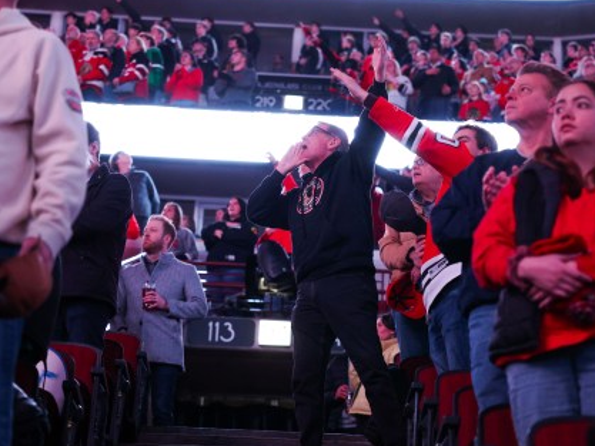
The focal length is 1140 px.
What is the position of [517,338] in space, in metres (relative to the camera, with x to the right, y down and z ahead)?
(0.50, 0.26, 2.57)

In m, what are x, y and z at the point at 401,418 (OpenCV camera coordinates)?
(0.47, 0.88, 5.14)

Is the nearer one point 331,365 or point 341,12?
point 331,365

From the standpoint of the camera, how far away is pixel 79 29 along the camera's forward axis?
54.3 feet

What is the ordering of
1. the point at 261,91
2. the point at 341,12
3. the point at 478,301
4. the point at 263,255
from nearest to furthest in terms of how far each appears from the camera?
the point at 478,301 < the point at 263,255 < the point at 261,91 < the point at 341,12

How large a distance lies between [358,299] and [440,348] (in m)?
0.43

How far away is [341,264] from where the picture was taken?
4.94 meters

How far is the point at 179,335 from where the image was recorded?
6.59 meters

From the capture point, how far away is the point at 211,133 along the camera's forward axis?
15.4m

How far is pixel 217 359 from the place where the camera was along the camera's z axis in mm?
8777

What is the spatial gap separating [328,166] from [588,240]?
2613 millimetres

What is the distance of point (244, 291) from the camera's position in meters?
9.89

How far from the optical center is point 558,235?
2.66 metres

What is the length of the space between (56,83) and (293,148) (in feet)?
9.20

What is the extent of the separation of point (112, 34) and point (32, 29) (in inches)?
497

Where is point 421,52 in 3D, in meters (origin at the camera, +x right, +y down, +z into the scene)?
(1.70, -2.35, 15.63)

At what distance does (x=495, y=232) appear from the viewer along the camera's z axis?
2.79m

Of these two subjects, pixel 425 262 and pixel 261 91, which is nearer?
pixel 425 262

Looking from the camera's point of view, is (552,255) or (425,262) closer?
(552,255)

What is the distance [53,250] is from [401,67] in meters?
13.8

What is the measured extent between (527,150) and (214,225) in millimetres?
7412

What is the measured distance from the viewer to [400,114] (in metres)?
4.48

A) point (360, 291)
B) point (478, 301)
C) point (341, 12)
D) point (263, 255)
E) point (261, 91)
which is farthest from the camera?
point (341, 12)
